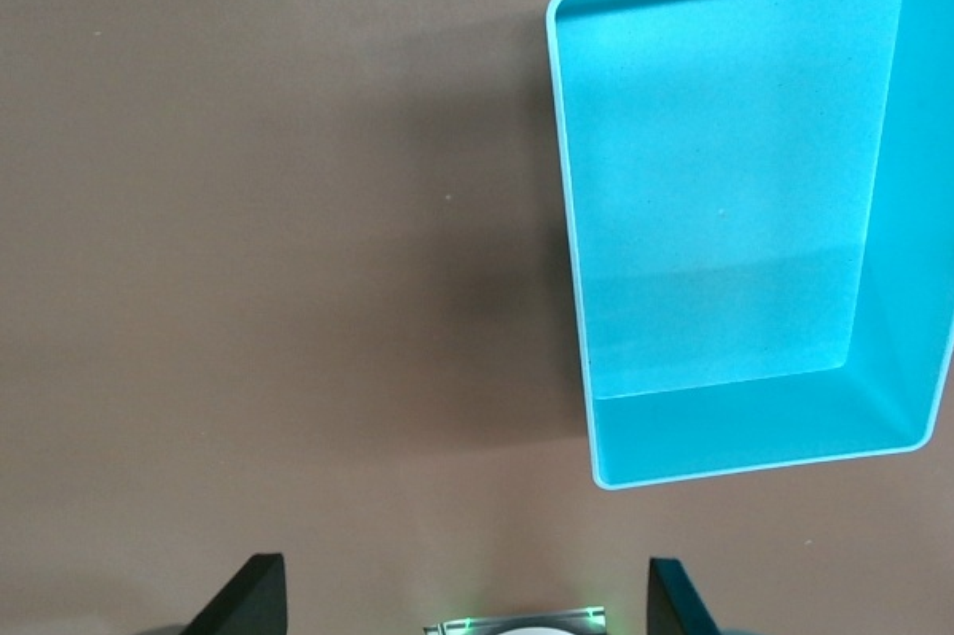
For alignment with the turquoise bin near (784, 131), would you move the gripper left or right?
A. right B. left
A. right
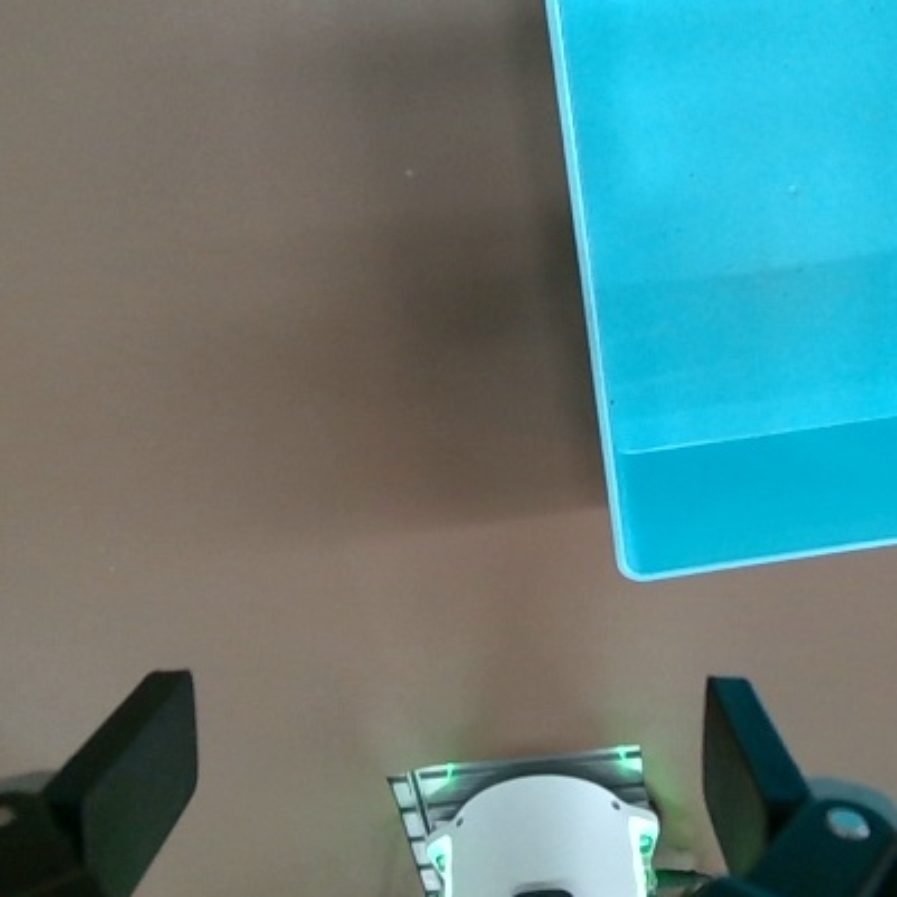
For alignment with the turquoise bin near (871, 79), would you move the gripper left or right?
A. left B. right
B. right
